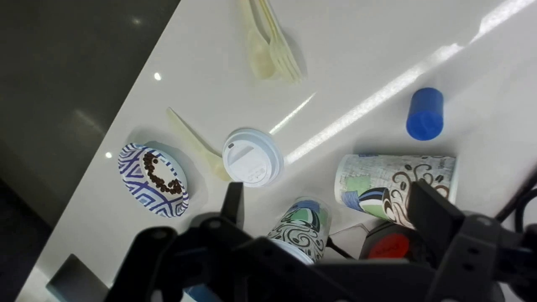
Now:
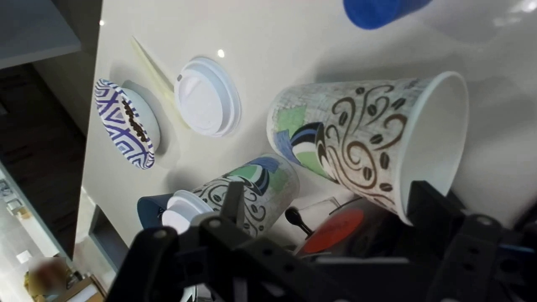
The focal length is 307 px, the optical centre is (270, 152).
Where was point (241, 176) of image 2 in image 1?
[301, 220]
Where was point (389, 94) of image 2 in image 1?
[431, 171]
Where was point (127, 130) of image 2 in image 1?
[146, 183]
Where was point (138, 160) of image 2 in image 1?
[163, 210]
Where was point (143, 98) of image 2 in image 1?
[172, 156]
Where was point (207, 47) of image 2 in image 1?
[258, 122]
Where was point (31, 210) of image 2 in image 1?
out of view
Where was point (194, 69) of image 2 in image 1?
[246, 140]
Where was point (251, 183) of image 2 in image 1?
[310, 224]
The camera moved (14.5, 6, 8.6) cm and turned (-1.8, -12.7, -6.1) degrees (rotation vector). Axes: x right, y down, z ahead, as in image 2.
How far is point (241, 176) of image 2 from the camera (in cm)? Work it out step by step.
Match in image 1: (301, 220)
Lens distortion: small
With the camera's turn undone = (301, 220) rotated by (1.8, 12.7, 6.1) degrees = (365, 220)
Parallax in x = 365 - 241 = 124 px
Pixels from centre = 365 - 270 = 95 px
Depth = (focal length * move right - pixels from centre * move ahead) / parallax = (307 * 14.5 - 95 * 8.6) / 124 = (4451.5 - 817) / 124 = 3634.5 / 124 = 29.3 cm
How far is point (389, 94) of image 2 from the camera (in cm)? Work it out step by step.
Match in image 1: (431, 171)
Lens distortion: small
With the camera's turn undone = (431, 171) rotated by (1.8, 12.7, 6.1) degrees = (527, 187)
Parallax in x = 527 - 389 = 138 px
Pixels from centre = 527 - 270 = 257 px
Depth = (focal length * move right - pixels from centre * move ahead) / parallax = (307 * 14.5 - 257 * 8.6) / 138 = (4451.5 - 2210.2) / 138 = 2241.3 / 138 = 16.2 cm
